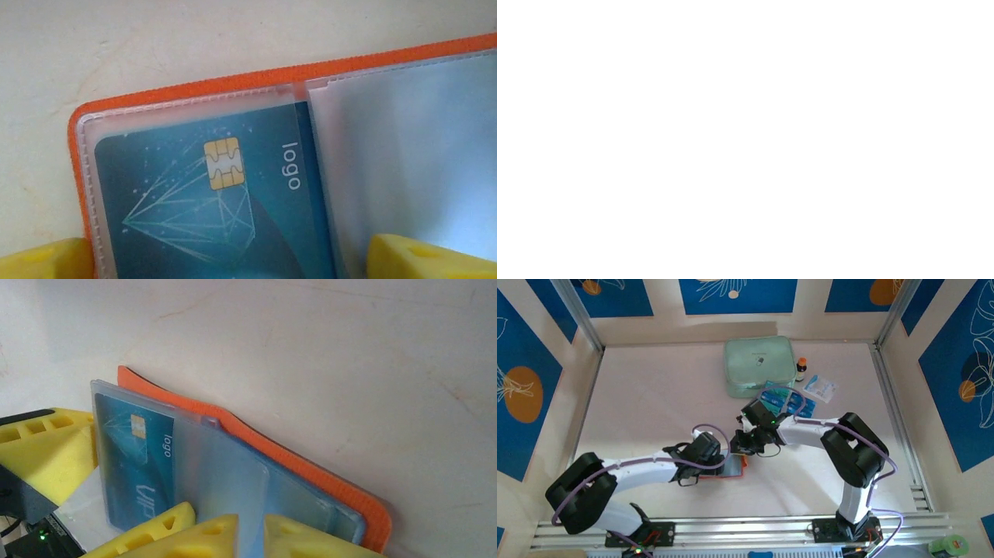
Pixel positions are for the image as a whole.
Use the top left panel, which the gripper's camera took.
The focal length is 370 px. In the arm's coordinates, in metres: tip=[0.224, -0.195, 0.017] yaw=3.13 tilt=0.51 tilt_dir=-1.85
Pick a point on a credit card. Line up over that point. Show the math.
Credit card: pixel (195, 212)
Going straight down, the gripper lands at: (228, 254)
Offset right in the picture ≈ -0.009 m
Offset up in the picture ≈ 0.014 m
Picture right, in the arm's axes = (cos(yaw), sin(yaw)) = (cos(3.13), sin(3.13)) = (-1.000, 0.012)
Picture up, in the arm's axes = (-sin(yaw), cos(yaw)) = (-0.012, -1.000)
Move = offset right × picture right + offset up × picture up = -0.009 × (-1.000, 0.012) + 0.014 × (-0.012, -1.000) = (0.009, -0.014) m
Target = tip + move = (0.224, -0.195) + (0.009, -0.014) = (0.233, -0.209) m
Length of the move = √(0.009² + (-0.014)²) = 0.017 m
Lined up already (within 0.02 m)? 0.017 < 0.02, so yes
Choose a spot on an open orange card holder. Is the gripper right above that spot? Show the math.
Open orange card holder: pixel (204, 87)
Going straight down, the gripper lands at: (228, 254)
Offset right in the picture ≈ -0.005 m
Offset up in the picture ≈ 0.043 m
Picture right, in the arm's axes = (cos(yaw), sin(yaw)) = (cos(3.13), sin(3.13)) = (-1.000, 0.012)
Picture up, in the arm's axes = (-sin(yaw), cos(yaw)) = (-0.012, -1.000)
Move = offset right × picture right + offset up × picture up = -0.005 × (-1.000, 0.012) + 0.043 × (-0.012, -1.000) = (0.004, -0.043) m
Target = tip + move = (0.224, -0.195) + (0.004, -0.043) = (0.228, -0.238) m
Length of the move = √(0.004² + (-0.043)²) = 0.043 m
Lined up (within 0.02 m)? 0.043 ≥ 0.02, so no
